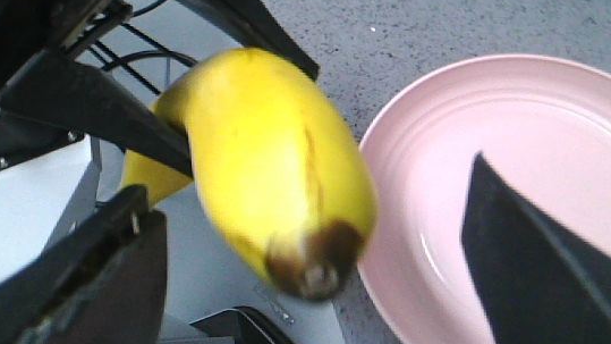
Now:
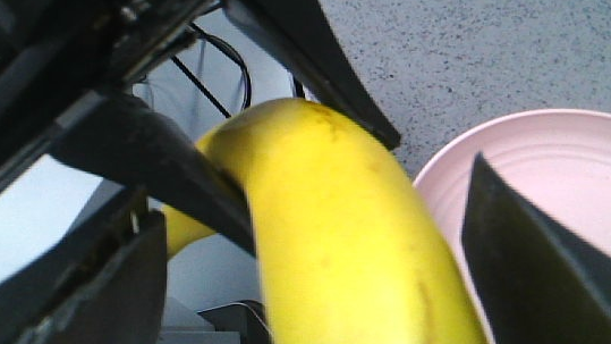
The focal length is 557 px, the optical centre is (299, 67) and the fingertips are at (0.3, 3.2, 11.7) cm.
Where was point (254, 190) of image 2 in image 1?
[189, 115]
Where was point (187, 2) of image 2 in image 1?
out of view
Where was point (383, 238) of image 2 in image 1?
[279, 107]
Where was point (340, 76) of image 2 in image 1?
[258, 18]
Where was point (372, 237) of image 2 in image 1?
[270, 107]
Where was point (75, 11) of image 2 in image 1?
out of view
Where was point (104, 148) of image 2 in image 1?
[52, 97]
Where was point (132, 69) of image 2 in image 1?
[70, 34]
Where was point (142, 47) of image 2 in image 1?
[77, 14]
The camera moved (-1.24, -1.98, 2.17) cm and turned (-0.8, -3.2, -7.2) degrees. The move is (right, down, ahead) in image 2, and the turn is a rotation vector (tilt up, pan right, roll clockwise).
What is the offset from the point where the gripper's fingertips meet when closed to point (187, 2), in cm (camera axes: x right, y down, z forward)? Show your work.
Match in image 1: out of view, so can't triangulate
Depth: about 16.8 cm
Right of the camera = (x - centre x) * depth / focal length = (187 - 299) * 16.8 / 557 = -3.4 cm
Down from the camera = (y - centre y) * depth / focal length = (2 - 67) * 16.8 / 557 = -2.0 cm
From the fingertips = (right, down, depth) - fingertips = (-3.4, -2.0, 16.8) - (0.3, 3.2, 11.7) = (-3.7, -5.2, 5.1) cm
Between the fingers? no
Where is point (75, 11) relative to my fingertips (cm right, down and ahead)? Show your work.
Match in image 1: out of view, so can't triangulate
Depth: about 14.4 cm
Right of the camera = (x - centre x) * depth / focal length = (75 - 299) * 14.4 / 557 = -5.8 cm
Down from the camera = (y - centre y) * depth / focal length = (11 - 67) * 14.4 / 557 = -1.4 cm
From the fingertips = (right, down, depth) - fingertips = (-5.8, -1.4, 14.4) - (0.3, 3.2, 11.7) = (-6.1, -4.6, 2.7) cm
Between the fingers? no
